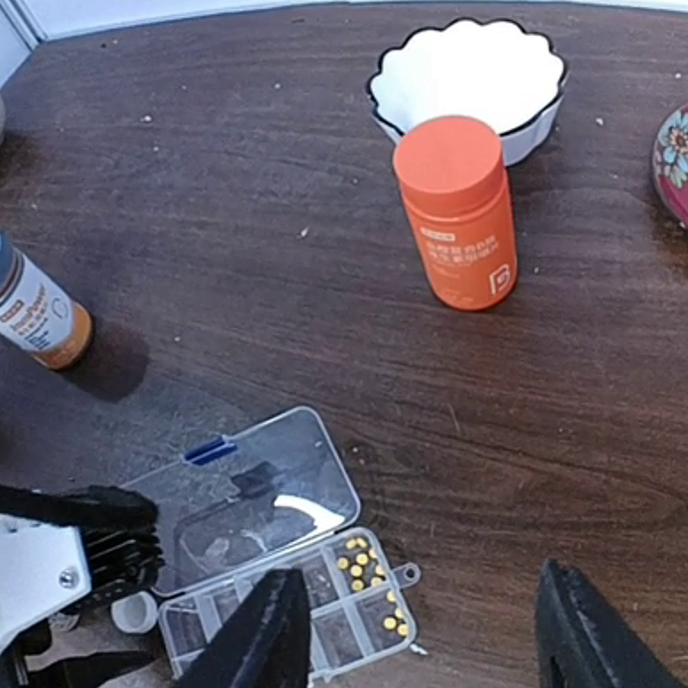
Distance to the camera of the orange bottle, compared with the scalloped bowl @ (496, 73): closer.
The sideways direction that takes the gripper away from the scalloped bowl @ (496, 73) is left.
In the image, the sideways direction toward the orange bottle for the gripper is right.
